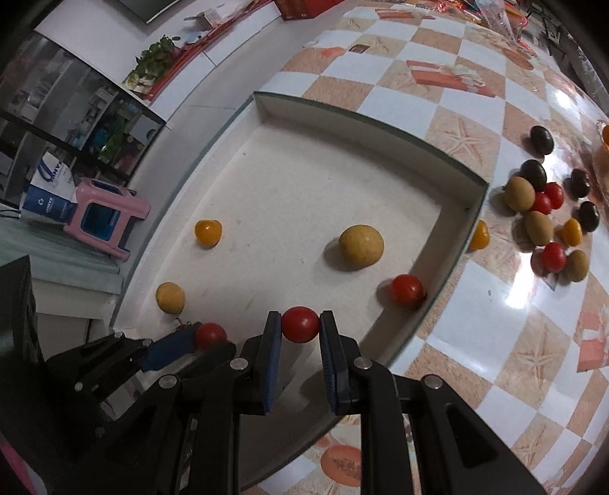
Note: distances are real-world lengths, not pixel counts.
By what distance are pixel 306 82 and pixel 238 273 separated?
21.7 cm

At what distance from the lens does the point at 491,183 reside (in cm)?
13.5

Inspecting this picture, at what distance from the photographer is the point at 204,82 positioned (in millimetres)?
1268

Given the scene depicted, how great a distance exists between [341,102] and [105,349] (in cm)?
28.5

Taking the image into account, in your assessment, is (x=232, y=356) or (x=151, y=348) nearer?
(x=151, y=348)

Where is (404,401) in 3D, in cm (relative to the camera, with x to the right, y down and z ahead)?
(3.4, 5.2, 6.2)

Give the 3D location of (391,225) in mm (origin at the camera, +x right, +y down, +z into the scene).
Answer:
(59, -15, 152)

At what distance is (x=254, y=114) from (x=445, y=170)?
178 mm

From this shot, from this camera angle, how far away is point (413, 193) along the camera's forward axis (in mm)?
152

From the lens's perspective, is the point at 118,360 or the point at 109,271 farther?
the point at 109,271

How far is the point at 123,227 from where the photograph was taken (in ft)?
3.449

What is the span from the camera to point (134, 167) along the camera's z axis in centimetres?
125.0

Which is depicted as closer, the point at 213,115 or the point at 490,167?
the point at 490,167

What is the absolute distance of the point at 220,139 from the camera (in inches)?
7.54

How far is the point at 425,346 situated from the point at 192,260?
20.0cm

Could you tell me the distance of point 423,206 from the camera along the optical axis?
148mm

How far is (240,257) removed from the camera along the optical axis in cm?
18.0
